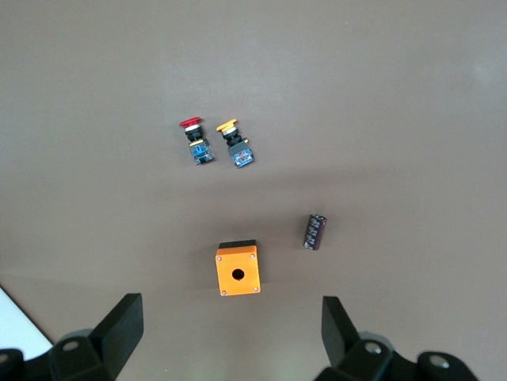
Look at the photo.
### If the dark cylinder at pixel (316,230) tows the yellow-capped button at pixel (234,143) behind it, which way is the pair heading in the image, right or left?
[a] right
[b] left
[a]

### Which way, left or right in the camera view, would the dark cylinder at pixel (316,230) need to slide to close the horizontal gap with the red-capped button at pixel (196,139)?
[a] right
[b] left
[b]

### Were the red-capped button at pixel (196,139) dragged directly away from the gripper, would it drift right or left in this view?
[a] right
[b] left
[b]

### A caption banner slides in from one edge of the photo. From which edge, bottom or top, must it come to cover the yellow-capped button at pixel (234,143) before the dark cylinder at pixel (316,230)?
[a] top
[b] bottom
[a]

